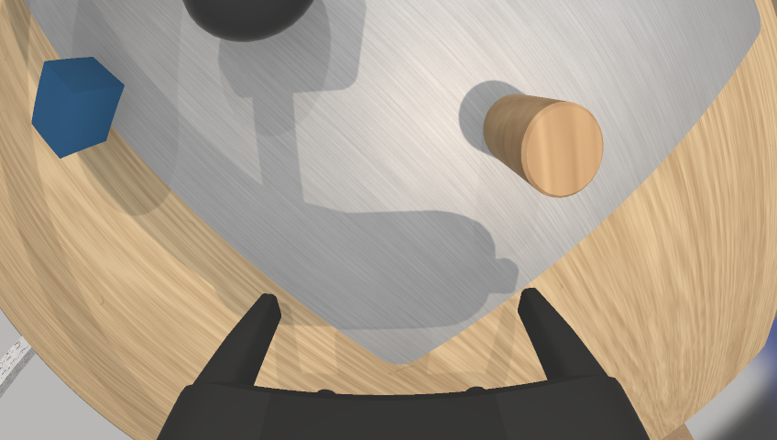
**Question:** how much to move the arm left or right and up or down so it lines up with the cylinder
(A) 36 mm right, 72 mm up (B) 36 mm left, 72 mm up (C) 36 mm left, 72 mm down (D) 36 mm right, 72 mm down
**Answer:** A

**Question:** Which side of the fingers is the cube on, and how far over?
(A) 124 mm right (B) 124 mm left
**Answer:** B

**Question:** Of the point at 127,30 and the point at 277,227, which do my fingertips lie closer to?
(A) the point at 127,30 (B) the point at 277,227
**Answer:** B

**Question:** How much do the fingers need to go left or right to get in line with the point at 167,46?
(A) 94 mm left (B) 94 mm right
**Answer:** A

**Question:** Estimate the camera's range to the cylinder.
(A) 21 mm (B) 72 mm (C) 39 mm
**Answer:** B

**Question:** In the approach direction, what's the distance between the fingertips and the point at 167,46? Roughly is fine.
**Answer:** 12 mm

